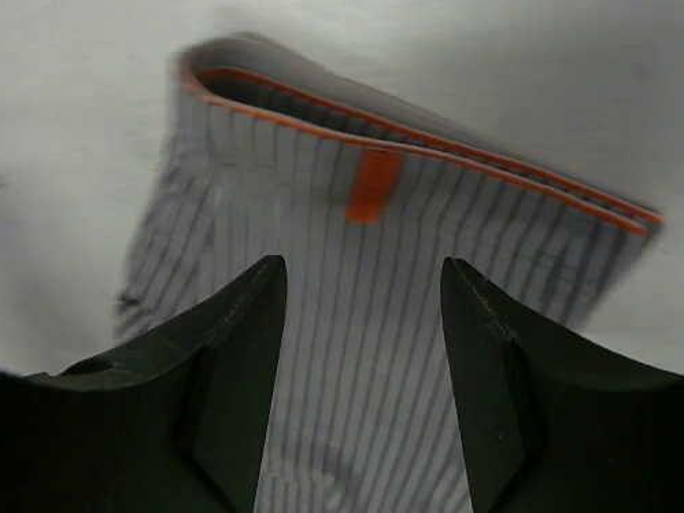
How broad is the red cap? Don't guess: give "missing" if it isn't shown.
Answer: missing
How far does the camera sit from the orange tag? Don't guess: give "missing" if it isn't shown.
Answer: approximately 0.180 m
